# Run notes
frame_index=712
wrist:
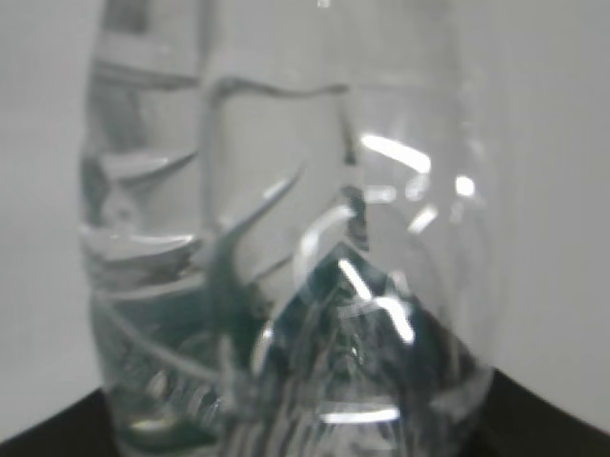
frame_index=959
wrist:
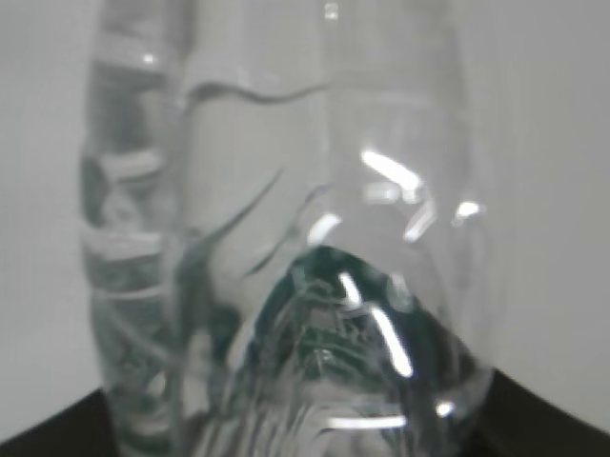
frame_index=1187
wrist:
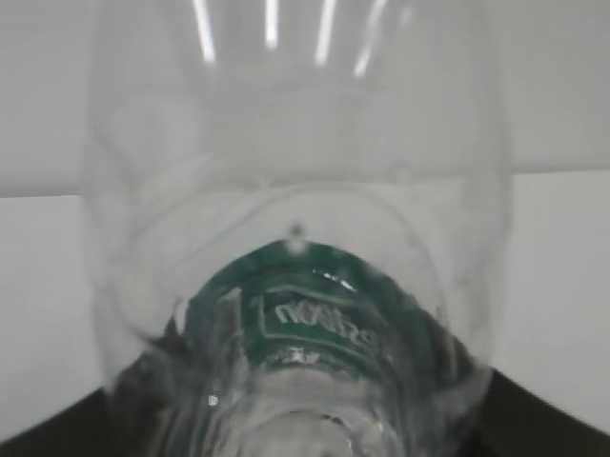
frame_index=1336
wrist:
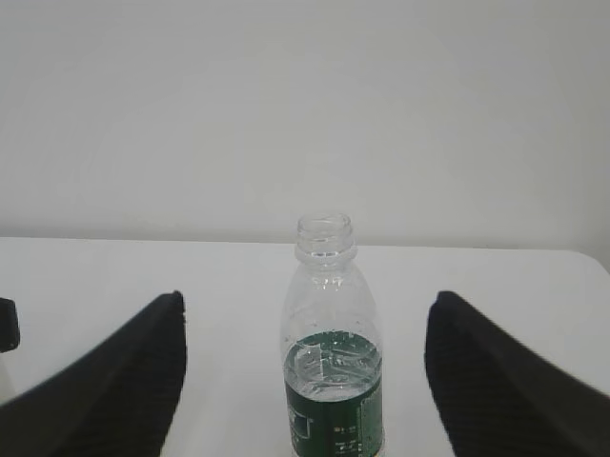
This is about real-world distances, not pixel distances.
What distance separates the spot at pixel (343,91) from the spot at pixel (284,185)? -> 13.2 centimetres or so.
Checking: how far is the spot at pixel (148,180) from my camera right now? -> It's about 58.6 centimetres away.
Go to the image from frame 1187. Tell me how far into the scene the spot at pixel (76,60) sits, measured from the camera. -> Depth: 45.7 centimetres.
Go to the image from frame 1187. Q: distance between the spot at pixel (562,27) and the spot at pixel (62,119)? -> 48.4 centimetres
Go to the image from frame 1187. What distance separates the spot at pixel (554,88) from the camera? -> Maybe 42.4 centimetres.
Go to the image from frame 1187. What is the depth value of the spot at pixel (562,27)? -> That's 39.5 centimetres.
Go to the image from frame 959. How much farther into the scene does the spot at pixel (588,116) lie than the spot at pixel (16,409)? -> 6.0 centimetres behind.
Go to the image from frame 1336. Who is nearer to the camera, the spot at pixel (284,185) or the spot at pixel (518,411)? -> The spot at pixel (518,411) is closer.
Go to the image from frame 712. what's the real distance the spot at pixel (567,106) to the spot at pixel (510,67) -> Close to 4.9 centimetres.
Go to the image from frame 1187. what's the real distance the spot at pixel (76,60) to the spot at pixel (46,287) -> Roughly 21.9 centimetres.
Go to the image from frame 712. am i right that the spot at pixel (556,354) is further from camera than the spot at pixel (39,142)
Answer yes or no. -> Yes.
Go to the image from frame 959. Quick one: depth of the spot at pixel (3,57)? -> Looks like 23.8 centimetres.
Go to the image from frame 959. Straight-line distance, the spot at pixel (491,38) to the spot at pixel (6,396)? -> About 40.0 centimetres apart.
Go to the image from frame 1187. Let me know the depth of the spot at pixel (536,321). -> It's roughly 29.7 centimetres from the lens.
